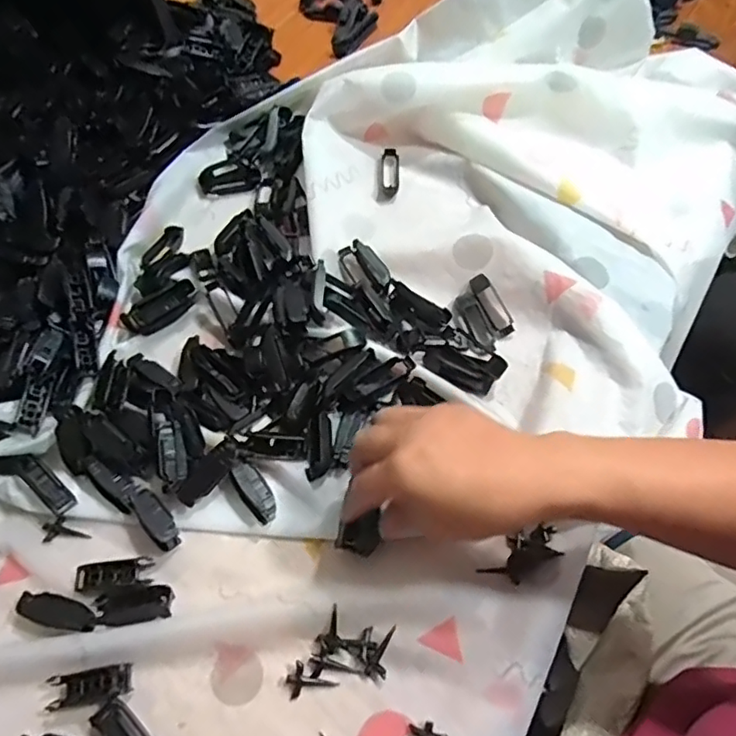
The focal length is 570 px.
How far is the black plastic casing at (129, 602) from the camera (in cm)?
36.9
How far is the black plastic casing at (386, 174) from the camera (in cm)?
55.2
